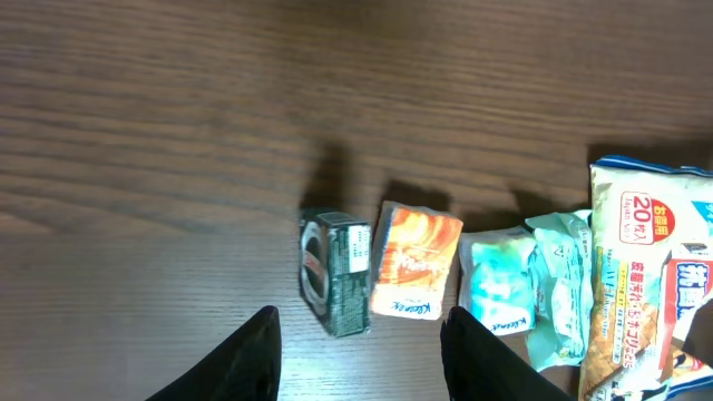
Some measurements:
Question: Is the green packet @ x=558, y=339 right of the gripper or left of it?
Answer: Right

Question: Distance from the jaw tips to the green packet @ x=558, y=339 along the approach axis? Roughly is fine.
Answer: 0.11m

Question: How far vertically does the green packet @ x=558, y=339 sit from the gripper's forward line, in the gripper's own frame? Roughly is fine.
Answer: Down: 0.12m

